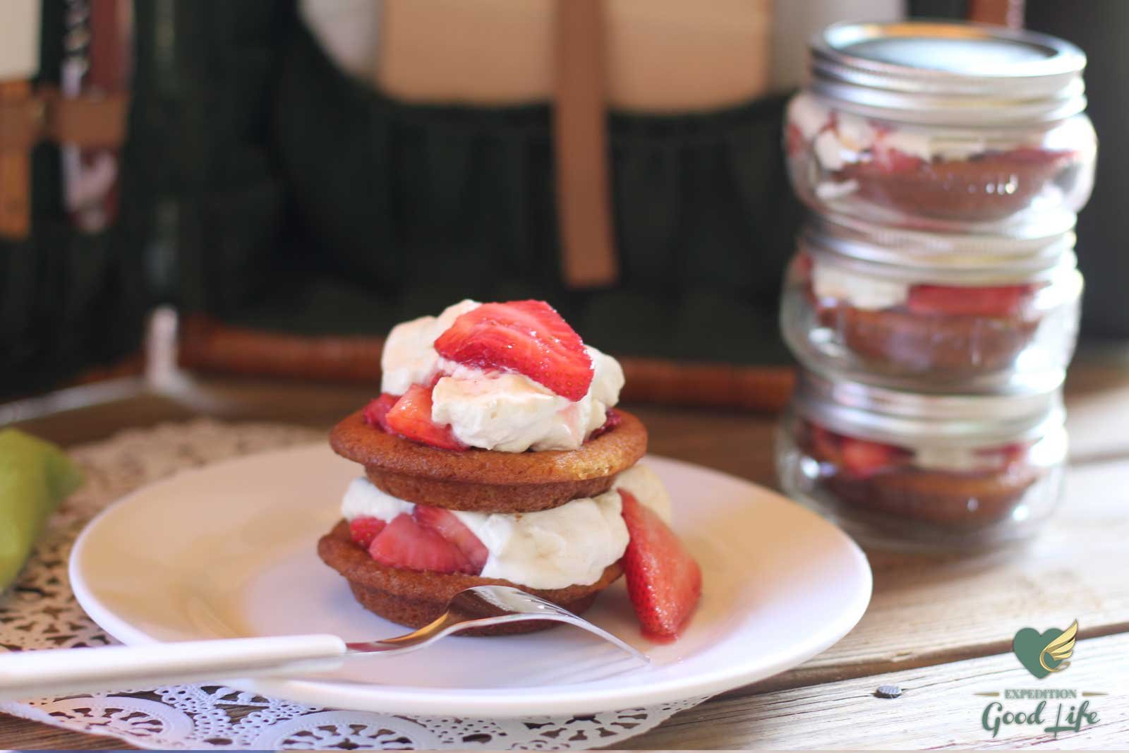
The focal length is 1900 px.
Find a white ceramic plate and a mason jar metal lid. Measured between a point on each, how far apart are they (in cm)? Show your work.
White ceramic plate: pixel (285, 587), depth ~ 55.3 cm
Mason jar metal lid: pixel (948, 71), depth ~ 57.5 cm
Offset in the image plane ~ 25.1 cm
Depth offset = 57.5 - 55.3 = 2.2 cm
Distance = sqrt(offset in the image plane**2 + depth offset**2) = sqrt(25.1**2 + 2.2**2) = 25.2 cm
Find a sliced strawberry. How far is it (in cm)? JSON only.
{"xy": [521, 344], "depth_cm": 51.2}
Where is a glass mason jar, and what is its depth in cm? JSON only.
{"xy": [940, 124], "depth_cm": 57.8}
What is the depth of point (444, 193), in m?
0.79
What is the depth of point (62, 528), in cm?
59.4
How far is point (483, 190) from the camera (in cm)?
79.3
